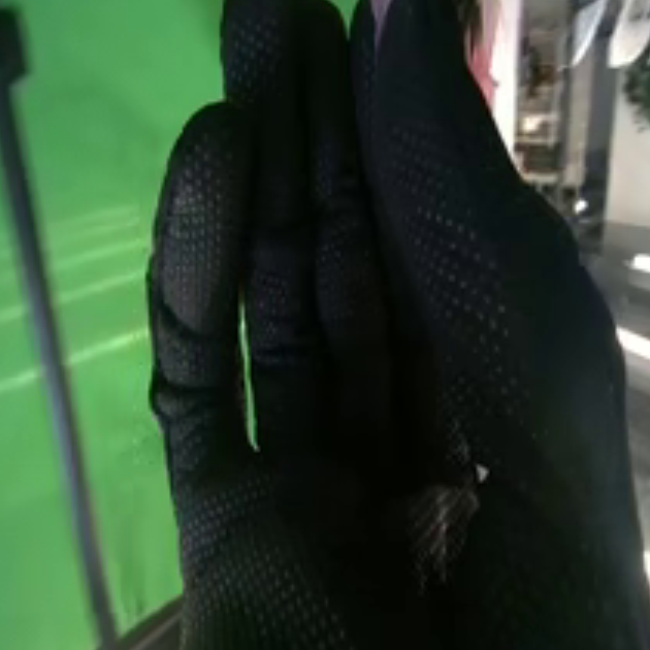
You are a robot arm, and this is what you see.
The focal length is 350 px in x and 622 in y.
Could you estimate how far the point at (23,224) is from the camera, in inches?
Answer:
around 11.0 in
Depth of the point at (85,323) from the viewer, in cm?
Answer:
around 33.2 cm
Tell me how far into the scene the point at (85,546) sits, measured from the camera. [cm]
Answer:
around 33.4 cm
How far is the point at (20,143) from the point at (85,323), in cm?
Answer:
around 9.8 cm
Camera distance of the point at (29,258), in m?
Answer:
around 0.285 m
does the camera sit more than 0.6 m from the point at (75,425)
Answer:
nope
